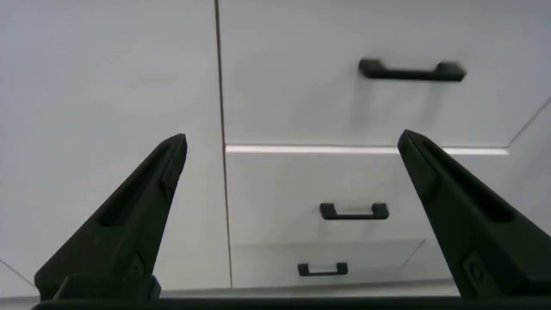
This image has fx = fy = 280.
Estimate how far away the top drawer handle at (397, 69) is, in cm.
30.1
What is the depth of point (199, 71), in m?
0.27
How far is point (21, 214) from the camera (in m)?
0.38
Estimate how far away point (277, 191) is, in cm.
39.7
